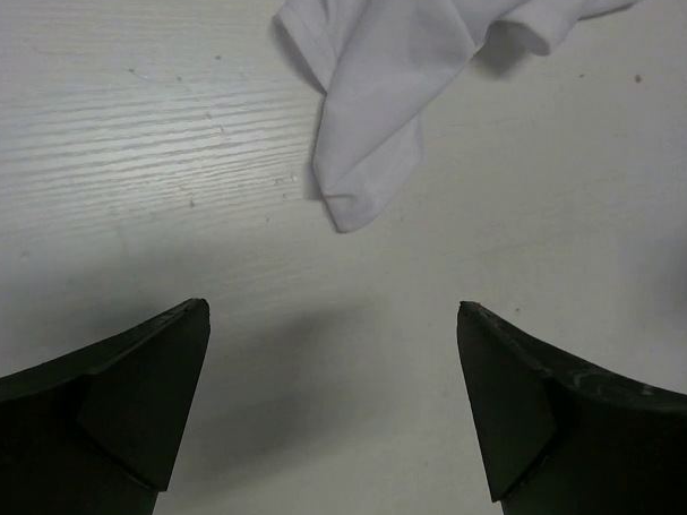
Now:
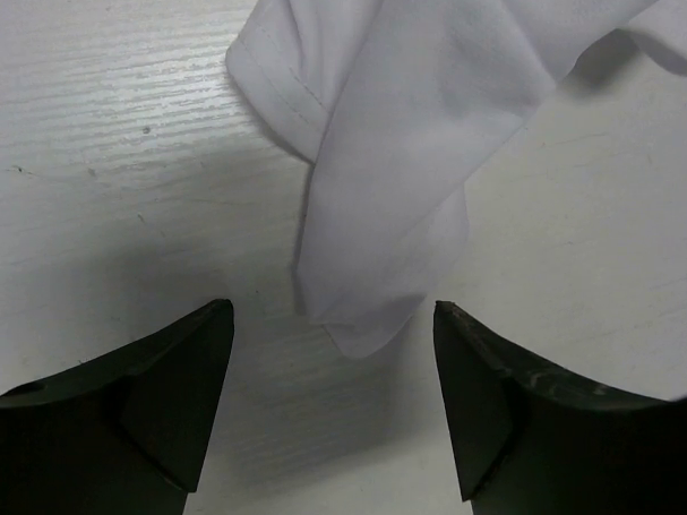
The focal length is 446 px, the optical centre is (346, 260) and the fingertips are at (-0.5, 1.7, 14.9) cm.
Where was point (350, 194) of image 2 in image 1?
[351, 109]
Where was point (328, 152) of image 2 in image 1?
[338, 82]
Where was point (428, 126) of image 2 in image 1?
[399, 71]
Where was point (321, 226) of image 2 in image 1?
[331, 132]
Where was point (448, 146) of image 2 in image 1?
[412, 84]
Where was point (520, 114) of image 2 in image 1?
[454, 68]
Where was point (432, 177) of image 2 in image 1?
[402, 103]
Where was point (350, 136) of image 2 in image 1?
[353, 71]
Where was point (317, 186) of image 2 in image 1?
[330, 103]
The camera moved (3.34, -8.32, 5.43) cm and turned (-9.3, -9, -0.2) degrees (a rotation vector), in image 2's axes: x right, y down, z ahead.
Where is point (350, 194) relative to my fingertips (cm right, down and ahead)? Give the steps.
Match in image 1: (351, 109)
Lens distortion: small
Corrected for the turn = (351, 109) rotated by (9.3, 9, 0.2) degrees = (426, 20)
Shift in y = 20 − 194 = -174 px
Pixels from centre = 20 − 260 = -240 px
Depth = (focal length × move down − pixels from centre × move ahead) / shift = (446 × (-8.32) − (-240) × 5.43) / (-174) = (-3710.72 − (-1303.2)) / (-174) = -2407.52 / (-174) = 13.8 cm
Right of the camera = (x − centre x) × depth / focal length = (350 − 346) × 13.8 / 446 = 0.1 cm
Down from the camera = (y − centre y) × depth / focal length = (194 − 260) × 13.8 / 446 = -2.0 cm
From the fingertips = (right, down, depth) − fingertips = (0.1, -2.0, 13.8) − (-0.5, 1.7, 14.9) = (0.6, -3.7, -1.1) cm
Would the fingertips close on that exact spot? no
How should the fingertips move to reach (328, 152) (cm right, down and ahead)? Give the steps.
Match in image 1: (338, 82)
Lens distortion: small
Corrected for the turn = (338, 82) rotated by (9.3, 9, 0.2) degrees = (412, -11)
Shift in y = -11 − 152 = -163 px
Pixels from centre = -11 − 260 = -271 px
Depth = (focal length × move down − pixels from centre × move ahead) / shift = (446 × (-8.32) − (-271) × 5.43) / (-163) = (-3710.72 − (-1471.53)) / (-163) = -2239.19 / (-163) = 13.7 cm
Right of the camera = (x − centre x) × depth / focal length = (328 − 346) × 13.7 / 446 = -0.6 cm
Down from the camera = (y − centre y) × depth / focal length = (152 − 260) × 13.7 / 446 = -3.3 cm
From the fingertips = (right, down, depth) − fingertips = (-0.6, -3.3, 13.7) − (-0.5, 1.7, 14.9) = (-0.1, -5.0, -1.2) cm
Would the fingertips close on that exact spot? no
